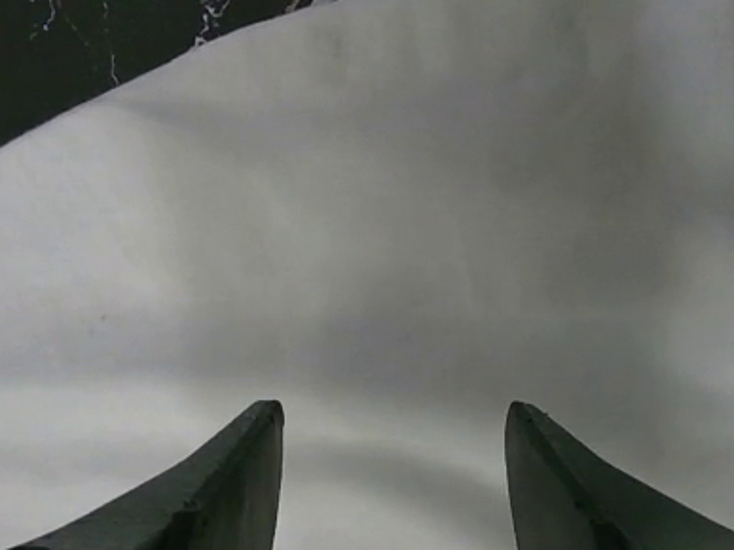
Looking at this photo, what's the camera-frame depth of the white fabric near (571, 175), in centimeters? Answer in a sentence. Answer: The distance between the camera and the white fabric comes out to 15.8 centimetres.
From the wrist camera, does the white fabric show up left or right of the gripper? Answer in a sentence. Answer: To center on the white fabric, the arm must translate right.
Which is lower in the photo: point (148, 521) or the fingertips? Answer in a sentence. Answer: Point (148, 521) is lower in the photo.
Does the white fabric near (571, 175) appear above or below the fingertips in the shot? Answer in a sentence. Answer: The white fabric near (571, 175) appears above the fingertips in the shot.
